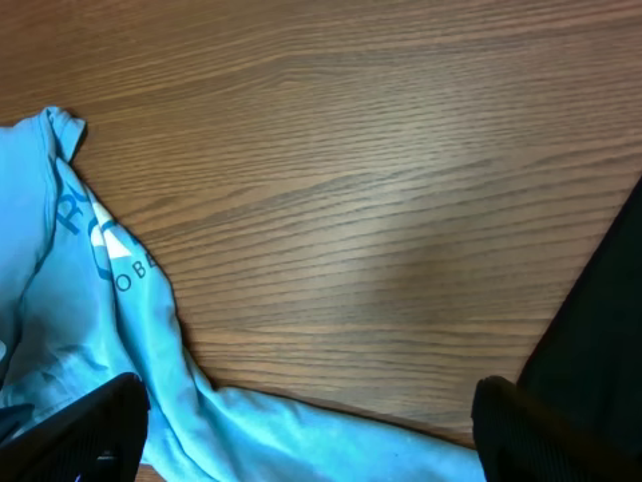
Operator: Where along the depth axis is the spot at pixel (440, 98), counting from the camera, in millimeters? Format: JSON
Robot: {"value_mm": 332}
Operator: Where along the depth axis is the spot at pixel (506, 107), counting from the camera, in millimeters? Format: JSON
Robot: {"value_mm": 324}
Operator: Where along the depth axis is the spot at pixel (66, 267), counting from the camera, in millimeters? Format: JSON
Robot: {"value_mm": 382}
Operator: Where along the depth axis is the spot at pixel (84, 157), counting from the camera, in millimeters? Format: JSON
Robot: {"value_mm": 391}
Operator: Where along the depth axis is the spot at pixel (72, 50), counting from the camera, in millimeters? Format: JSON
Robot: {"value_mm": 387}
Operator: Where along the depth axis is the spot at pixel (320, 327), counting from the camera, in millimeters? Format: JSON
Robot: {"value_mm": 360}
